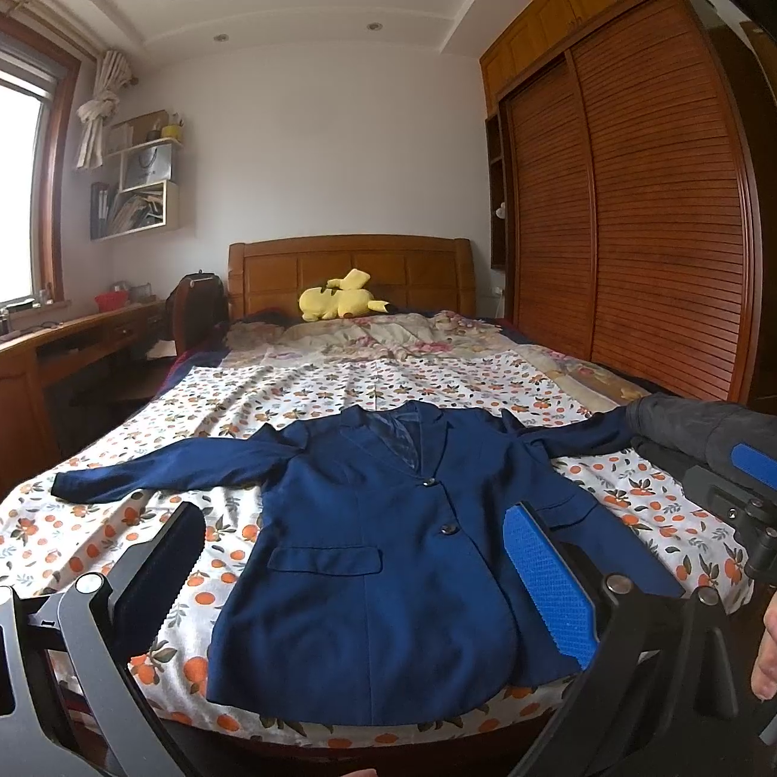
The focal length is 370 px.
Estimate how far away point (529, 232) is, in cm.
158.1
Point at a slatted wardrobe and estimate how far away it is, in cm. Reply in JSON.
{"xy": [650, 263], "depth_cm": 81.2}
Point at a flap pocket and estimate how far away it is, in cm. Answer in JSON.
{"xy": [358, 559], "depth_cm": 40.9}
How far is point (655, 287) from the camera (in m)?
0.812
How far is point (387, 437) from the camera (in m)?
0.743
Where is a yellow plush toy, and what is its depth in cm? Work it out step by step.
Location: (345, 297)
Endpoints: (299, 301), (368, 290)
Apparent size = √((368 − 299)² + (301 − 290)²) = 70 px
Actual size ≈ 38.0 cm
Distance = focal length × actual size / apparent size = 370 × 38.0 / 70 = 200.9 cm
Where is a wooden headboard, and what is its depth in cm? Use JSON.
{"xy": [421, 274], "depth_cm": 210.3}
